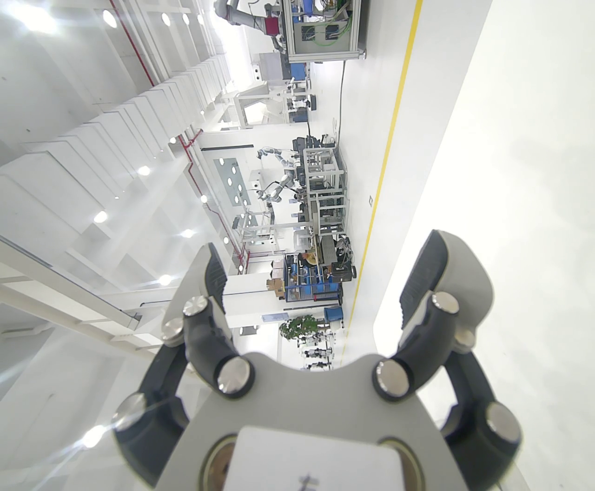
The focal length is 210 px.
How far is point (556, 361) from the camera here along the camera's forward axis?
7.52 inches

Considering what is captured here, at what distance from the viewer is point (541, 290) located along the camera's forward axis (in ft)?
0.66

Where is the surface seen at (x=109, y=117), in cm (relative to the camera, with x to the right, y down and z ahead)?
(-309.3, -168.7, 310.4)

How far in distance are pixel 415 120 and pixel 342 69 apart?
2.67m

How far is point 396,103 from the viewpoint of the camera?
188.6 centimetres

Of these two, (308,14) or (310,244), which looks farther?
(310,244)

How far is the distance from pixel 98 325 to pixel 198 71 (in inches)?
235.02

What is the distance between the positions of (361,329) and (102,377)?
5.18 m

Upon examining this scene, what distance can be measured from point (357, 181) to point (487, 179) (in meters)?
3.29

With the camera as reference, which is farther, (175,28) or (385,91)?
(175,28)

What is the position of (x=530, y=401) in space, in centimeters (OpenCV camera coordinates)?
(22.7, 18.1, 21.7)

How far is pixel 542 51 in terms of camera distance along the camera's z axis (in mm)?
179

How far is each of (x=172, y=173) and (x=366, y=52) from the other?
4.51 m

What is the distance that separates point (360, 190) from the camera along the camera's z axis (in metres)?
3.32

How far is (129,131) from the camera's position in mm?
3409

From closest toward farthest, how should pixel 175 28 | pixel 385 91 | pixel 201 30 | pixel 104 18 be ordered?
pixel 385 91 < pixel 104 18 < pixel 175 28 < pixel 201 30

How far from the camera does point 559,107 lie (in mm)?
171

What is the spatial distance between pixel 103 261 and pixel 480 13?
5.05 metres

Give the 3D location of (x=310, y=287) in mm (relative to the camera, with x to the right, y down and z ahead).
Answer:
(-126, 1579, 5686)

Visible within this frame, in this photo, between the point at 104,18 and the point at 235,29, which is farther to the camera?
the point at 235,29

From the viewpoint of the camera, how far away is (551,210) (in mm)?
185

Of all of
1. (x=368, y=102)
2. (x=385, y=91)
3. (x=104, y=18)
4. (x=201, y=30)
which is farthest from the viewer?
(x=201, y=30)

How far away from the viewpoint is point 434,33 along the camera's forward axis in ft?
4.25
